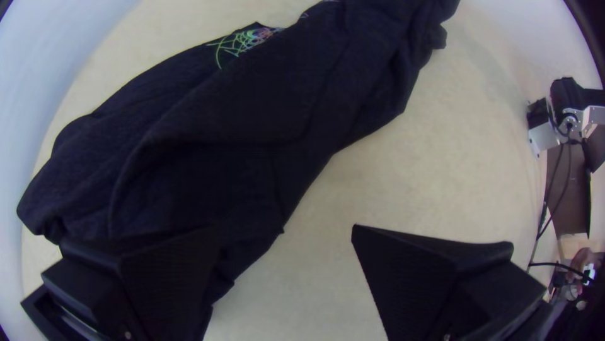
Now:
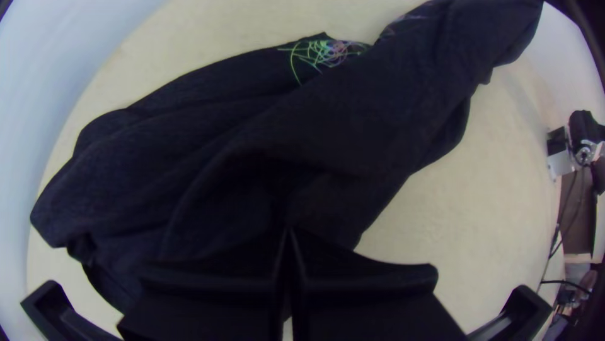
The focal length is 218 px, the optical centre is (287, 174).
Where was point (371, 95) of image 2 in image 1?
[283, 72]
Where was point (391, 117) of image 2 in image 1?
[305, 90]
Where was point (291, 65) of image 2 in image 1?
[216, 57]
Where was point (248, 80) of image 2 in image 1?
[180, 75]
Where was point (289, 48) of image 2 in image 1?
[217, 42]
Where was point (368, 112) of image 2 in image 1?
[279, 89]
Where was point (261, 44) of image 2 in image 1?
[201, 41]
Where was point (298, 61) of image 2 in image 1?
[223, 53]
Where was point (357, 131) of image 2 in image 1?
[265, 107]
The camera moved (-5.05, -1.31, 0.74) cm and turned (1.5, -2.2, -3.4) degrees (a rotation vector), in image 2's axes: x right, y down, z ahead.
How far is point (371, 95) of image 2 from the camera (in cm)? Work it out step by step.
Same point in image 1: (283, 72)
Lens distortion: too large to triangulate
Depth by eye ~ 13.3 cm
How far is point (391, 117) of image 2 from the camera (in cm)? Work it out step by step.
Same point in image 1: (305, 90)
Lens distortion: too large to triangulate
Depth by eye ~ 13.5 cm
